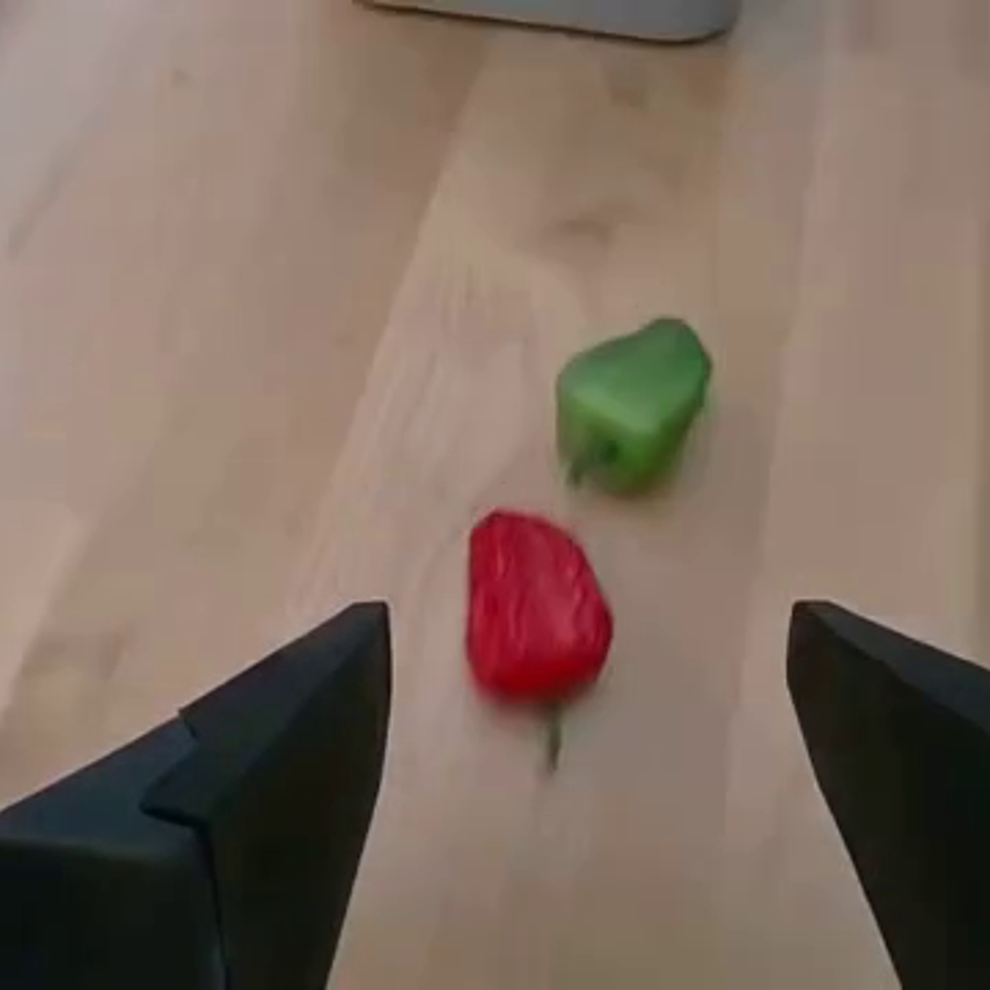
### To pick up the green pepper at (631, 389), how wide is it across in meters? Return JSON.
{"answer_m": 0.029}

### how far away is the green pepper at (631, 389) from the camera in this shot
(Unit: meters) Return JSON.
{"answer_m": 0.179}

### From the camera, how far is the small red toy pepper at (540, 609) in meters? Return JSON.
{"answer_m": 0.159}

